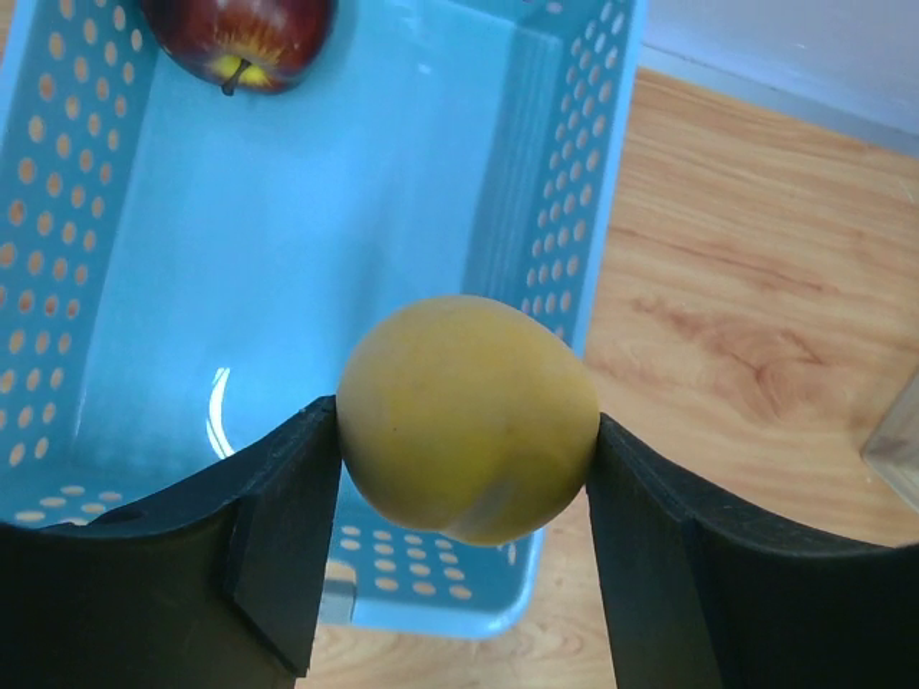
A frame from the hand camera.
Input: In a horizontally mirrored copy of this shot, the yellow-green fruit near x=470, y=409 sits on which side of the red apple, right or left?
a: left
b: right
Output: a
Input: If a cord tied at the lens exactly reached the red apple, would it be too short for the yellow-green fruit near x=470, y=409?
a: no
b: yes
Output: a
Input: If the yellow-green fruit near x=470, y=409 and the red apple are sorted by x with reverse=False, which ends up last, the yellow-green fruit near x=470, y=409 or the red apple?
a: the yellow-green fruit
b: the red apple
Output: a
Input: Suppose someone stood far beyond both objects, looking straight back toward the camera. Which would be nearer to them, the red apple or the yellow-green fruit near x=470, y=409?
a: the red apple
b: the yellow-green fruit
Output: a
